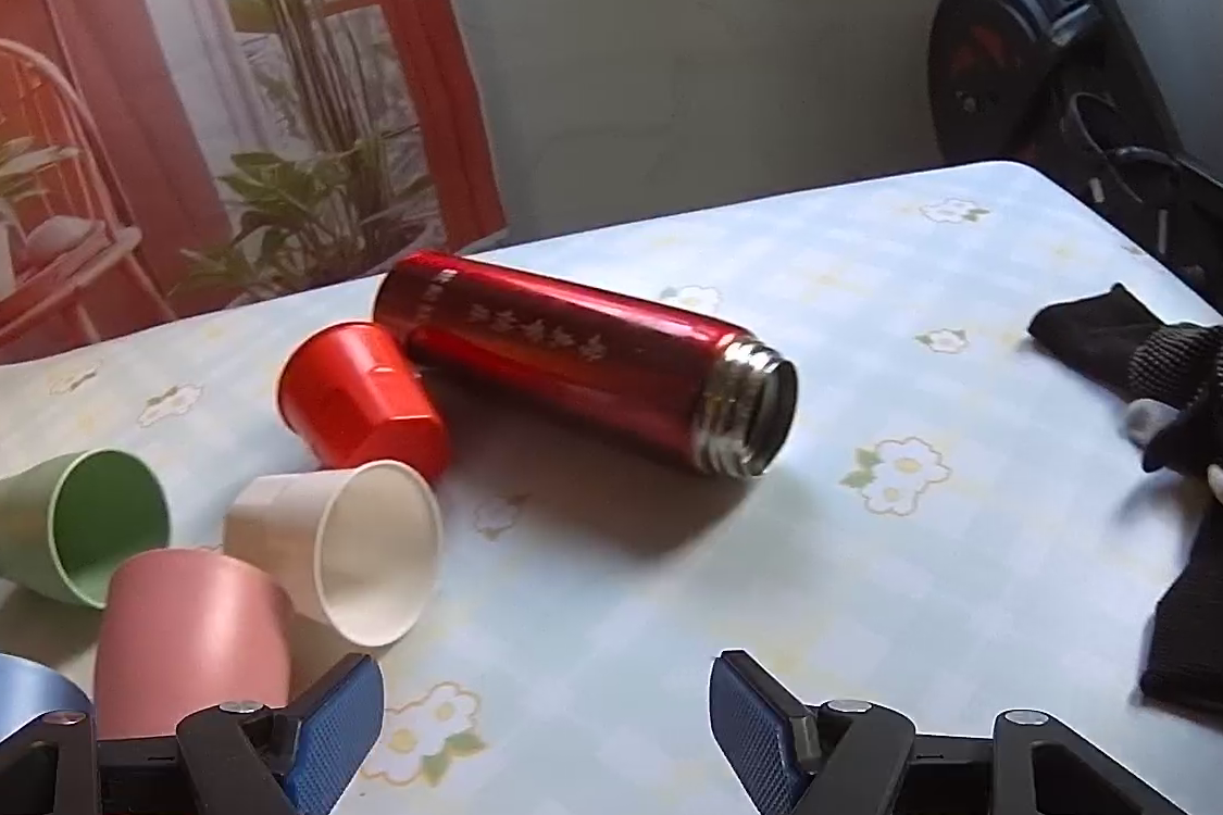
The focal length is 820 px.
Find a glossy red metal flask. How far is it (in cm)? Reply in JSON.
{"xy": [677, 381], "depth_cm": 29.1}
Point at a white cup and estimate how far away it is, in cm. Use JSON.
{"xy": [351, 539], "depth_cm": 27.7}
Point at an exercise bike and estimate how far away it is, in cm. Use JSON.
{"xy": [1039, 73], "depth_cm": 82.2}
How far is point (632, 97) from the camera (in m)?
1.296
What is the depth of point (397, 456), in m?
0.326
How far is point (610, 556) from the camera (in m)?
0.306
